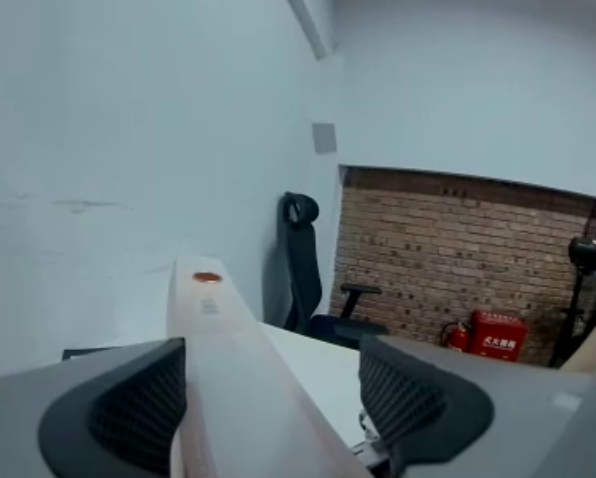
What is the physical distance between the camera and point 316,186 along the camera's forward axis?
5.303 feet

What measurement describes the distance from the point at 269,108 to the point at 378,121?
3.030ft

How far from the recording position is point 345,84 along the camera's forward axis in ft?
5.03

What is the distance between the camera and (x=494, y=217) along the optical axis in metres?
1.46

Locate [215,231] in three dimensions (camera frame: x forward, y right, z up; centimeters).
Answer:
(72.0, -25.6, 2.1)

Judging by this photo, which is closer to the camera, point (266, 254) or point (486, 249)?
point (266, 254)

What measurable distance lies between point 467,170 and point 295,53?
4.196 feet

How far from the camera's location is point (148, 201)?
0.47 meters

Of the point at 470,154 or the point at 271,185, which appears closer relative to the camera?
the point at 271,185

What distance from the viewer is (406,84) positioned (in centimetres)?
142.0

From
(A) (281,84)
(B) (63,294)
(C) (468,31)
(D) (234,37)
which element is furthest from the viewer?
(C) (468,31)

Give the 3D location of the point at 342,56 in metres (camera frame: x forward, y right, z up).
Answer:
(1.463, 0.338, 1.302)

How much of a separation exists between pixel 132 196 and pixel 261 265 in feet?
2.27

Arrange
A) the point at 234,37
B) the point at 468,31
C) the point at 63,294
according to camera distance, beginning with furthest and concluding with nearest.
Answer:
1. the point at 468,31
2. the point at 234,37
3. the point at 63,294

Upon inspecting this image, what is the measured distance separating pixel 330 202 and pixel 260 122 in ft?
2.90

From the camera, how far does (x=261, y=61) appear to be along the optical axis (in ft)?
2.62

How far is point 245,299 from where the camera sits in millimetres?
970

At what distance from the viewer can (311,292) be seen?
1.23m

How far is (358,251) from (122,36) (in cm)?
173.9

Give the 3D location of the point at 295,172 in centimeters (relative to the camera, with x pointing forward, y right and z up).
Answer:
(130.9, -1.1, 37.1)

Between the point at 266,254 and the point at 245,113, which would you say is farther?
the point at 266,254

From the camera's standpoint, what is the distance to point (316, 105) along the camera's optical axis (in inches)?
57.91

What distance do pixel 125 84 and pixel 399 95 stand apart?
5.435ft
